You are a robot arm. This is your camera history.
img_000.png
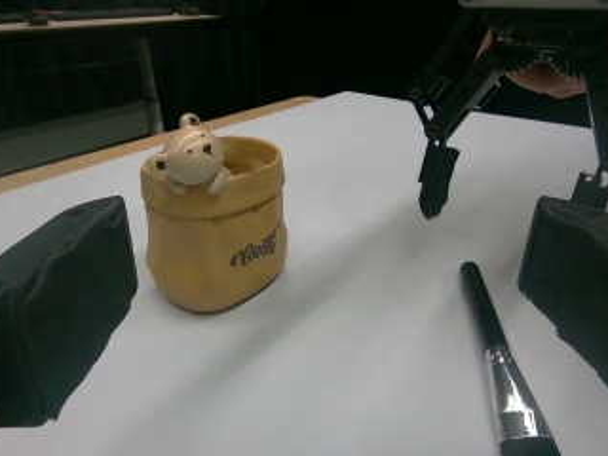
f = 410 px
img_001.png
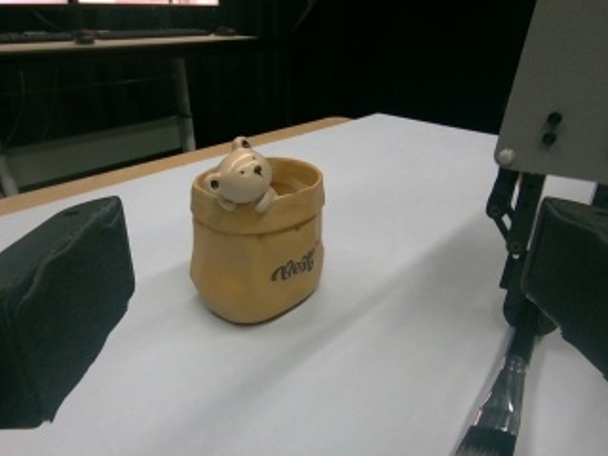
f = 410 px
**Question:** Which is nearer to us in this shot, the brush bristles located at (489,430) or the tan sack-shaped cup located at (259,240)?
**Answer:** The brush bristles.

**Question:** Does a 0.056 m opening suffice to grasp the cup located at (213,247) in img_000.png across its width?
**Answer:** No.

